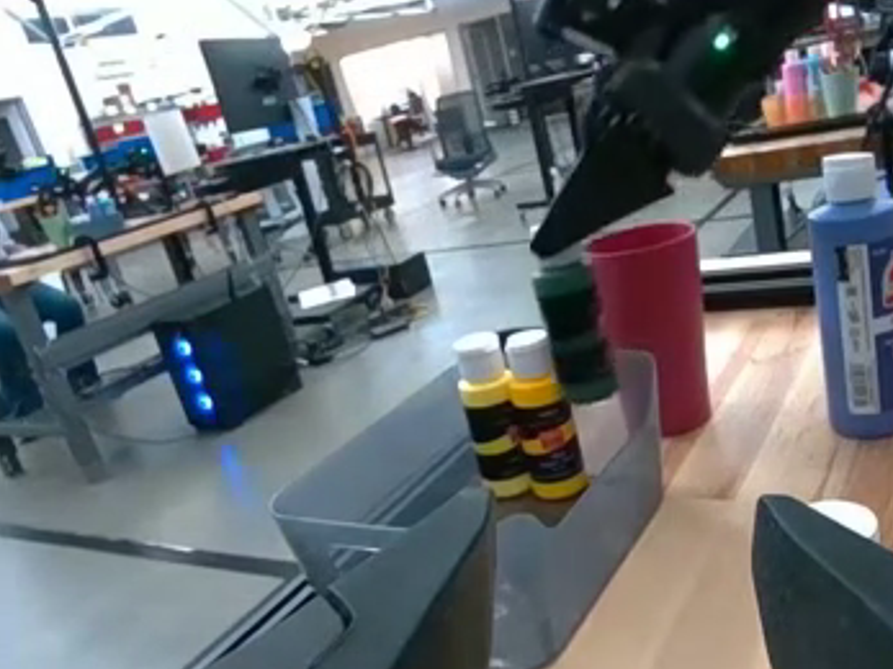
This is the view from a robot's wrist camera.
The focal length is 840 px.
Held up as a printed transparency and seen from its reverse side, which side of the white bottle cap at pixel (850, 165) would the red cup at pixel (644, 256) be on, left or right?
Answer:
right
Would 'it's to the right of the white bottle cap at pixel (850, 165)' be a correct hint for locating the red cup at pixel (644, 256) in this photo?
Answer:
no
